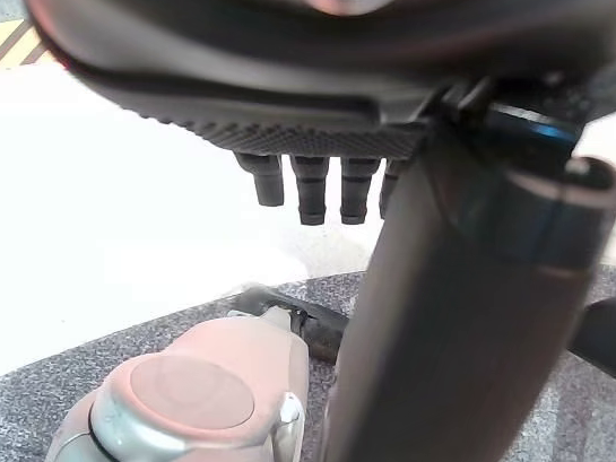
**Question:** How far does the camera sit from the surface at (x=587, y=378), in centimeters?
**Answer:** Approx. 50 centimeters

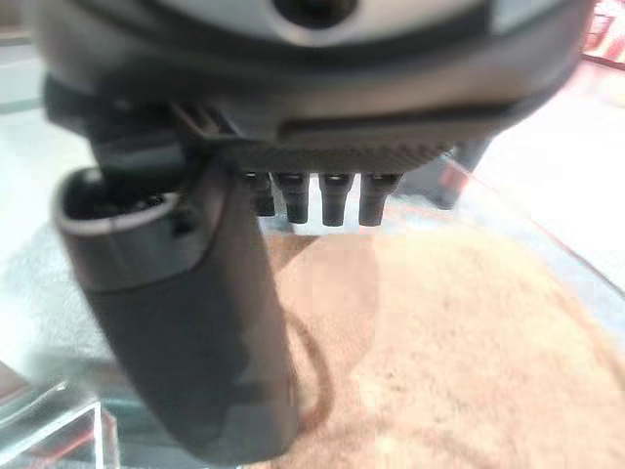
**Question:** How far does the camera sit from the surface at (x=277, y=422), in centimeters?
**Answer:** Approx. 9 centimeters

